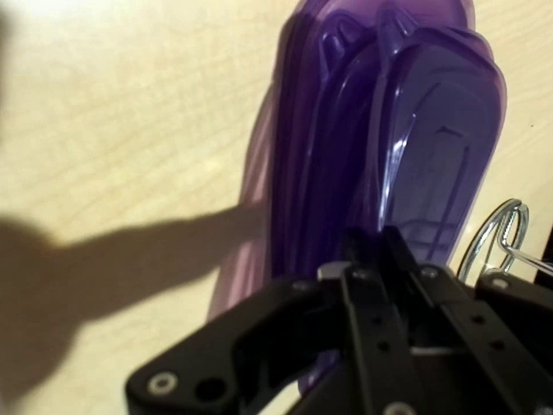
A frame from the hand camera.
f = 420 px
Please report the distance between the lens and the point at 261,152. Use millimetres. 205 millimetres
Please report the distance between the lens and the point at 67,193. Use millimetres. 158 millimetres
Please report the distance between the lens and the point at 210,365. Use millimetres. 90 millimetres
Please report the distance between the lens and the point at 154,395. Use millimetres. 82 millimetres
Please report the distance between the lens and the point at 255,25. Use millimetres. 176 millimetres
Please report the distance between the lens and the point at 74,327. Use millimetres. 182 millimetres
